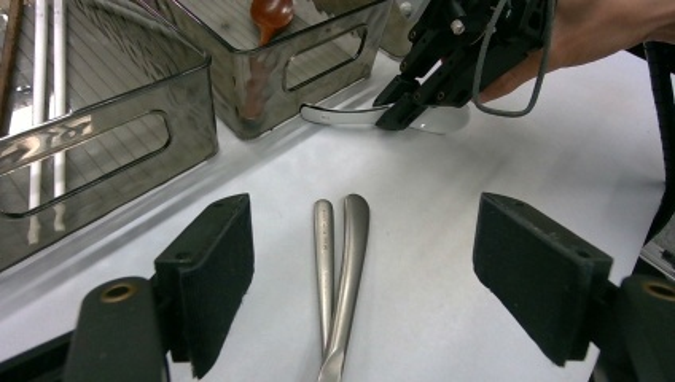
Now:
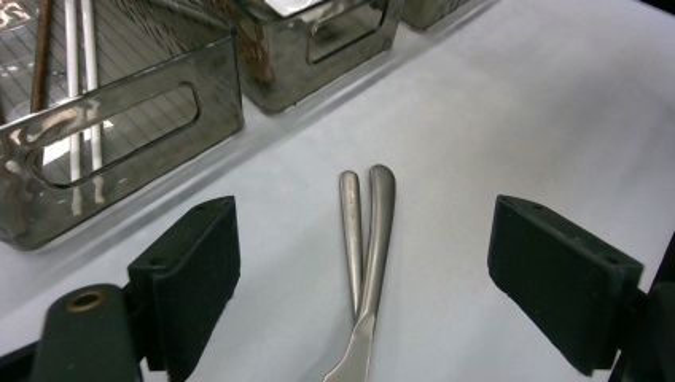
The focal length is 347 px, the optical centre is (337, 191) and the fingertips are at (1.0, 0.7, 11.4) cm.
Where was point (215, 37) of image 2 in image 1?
[190, 64]
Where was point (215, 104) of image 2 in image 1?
[190, 128]
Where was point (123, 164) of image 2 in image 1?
[88, 190]
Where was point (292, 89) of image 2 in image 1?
[268, 115]
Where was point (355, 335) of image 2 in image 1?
[323, 372]
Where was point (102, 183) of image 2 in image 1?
[64, 210]
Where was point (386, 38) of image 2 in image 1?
[364, 66]
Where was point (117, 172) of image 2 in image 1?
[80, 199]
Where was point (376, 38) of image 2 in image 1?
[355, 66]
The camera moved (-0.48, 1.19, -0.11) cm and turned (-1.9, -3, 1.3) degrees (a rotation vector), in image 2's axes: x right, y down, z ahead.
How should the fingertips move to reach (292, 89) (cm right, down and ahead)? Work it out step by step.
In image 1: (268, 115)
Lens distortion: small
Corrected for the turn = (268, 115) rotated by (1.9, 3, -1.3) degrees = (284, 105)
Disparity in y = 105 - 89 = 16 px
Pixels from centre = 105 - 191 = -86 px
Depth = (focal length * move down - pixels from centre * move ahead) / disparity = (347 * 1.19 - (-86) * (-0.11)) / 16 = (412.93 - 9.46) / 16 = 403.47 / 16 = 25.2 cm
Right of the camera = (x - centre x) * depth / focal length = (292 - 337) * 25.2 / 347 = -3.3 cm
Down from the camera = (y - centre y) * depth / focal length = (89 - 191) * 25.2 / 347 = -7.4 cm
Offset = (right, down, depth) - fingertips = (-3.3, -7.4, 25.2) - (1.0, 0.7, 11.4) = (-4.3, -8.1, 13.8) cm
Between the fingers? no
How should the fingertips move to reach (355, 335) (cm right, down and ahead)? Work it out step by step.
In image 1: (323, 372)
Lens distortion: small
Corrected for the turn = (323, 372) rotated by (1.9, 3, -1.3) degrees = (345, 358)
Disparity in y = 358 - 335 = 23 px
Pixels from centre = 358 - 191 = 167 px
Depth = (focal length * move down - pixels from centre * move ahead) / disparity = (347 * 1.19 - 167 * (-0.11)) / 23 = (412.93 - (-18.37)) / 23 = 431.3 / 23 = 18.8 cm
Right of the camera = (x - centre x) * depth / focal length = (355 - 337) * 18.8 / 347 = 1.0 cm
Down from the camera = (y - centre y) * depth / focal length = (335 - 191) * 18.8 / 347 = 7.8 cm
Offset = (right, down, depth) - fingertips = (1.0, 7.8, 18.8) - (1.0, 0.7, 11.4) = (0.0, 7.1, 7.4) cm
Between the fingers? no
